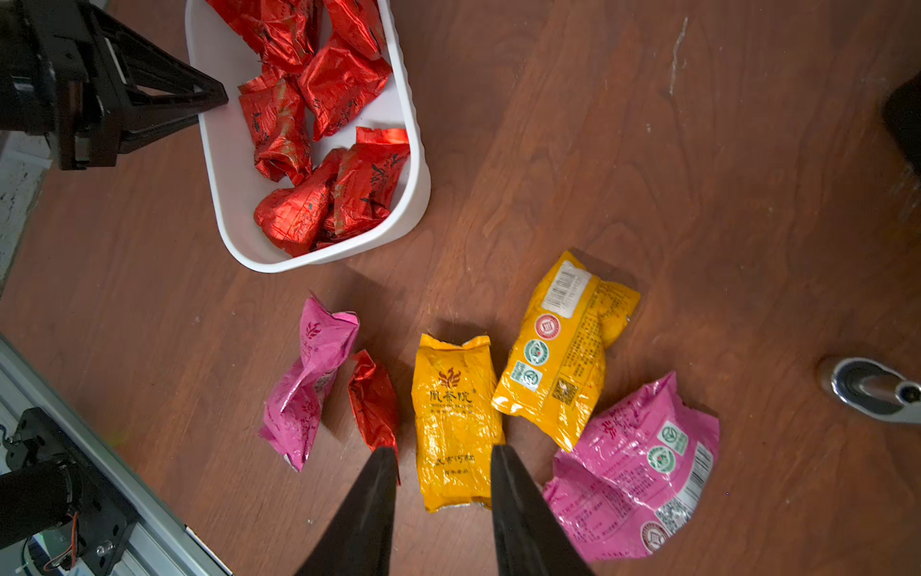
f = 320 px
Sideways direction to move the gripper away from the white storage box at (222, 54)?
right
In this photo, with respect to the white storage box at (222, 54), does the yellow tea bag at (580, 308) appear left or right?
right
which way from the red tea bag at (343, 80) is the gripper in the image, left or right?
right
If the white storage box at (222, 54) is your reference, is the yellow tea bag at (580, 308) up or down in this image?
down
